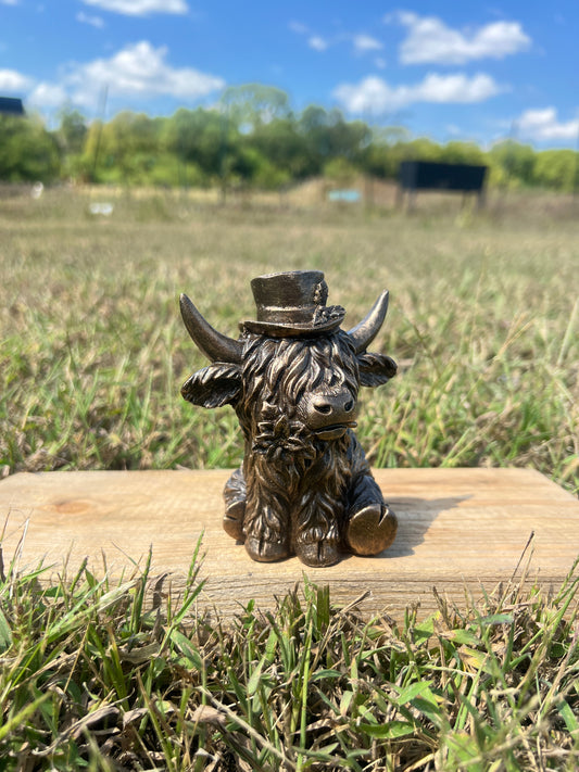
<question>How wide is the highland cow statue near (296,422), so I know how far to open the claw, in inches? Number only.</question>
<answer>3.7</answer>
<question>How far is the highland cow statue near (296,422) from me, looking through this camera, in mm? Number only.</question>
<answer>336</answer>
